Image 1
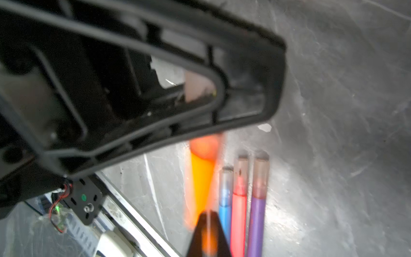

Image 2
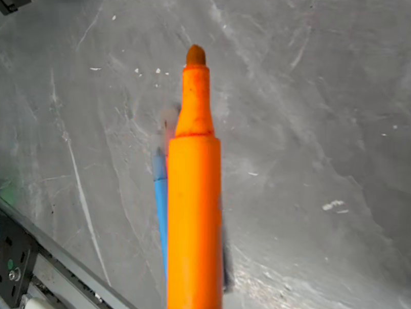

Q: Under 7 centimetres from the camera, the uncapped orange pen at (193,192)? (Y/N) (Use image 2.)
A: N.
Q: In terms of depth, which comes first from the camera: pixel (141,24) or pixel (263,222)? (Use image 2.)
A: Pixel (263,222).
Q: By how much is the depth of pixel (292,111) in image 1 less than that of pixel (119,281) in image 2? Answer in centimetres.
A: 13 centimetres.
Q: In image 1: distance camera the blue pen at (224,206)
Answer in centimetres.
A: 18 centimetres.
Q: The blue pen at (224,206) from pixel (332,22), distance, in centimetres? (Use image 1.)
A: 20 centimetres.
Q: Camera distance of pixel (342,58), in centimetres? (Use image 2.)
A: 21 centimetres.
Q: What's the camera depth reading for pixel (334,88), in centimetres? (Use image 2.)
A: 21 centimetres.
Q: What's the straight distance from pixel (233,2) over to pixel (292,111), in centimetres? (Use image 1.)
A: 13 centimetres.
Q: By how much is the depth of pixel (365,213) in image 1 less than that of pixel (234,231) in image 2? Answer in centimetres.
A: 9 centimetres.
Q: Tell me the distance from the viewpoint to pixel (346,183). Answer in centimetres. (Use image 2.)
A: 20 centimetres.
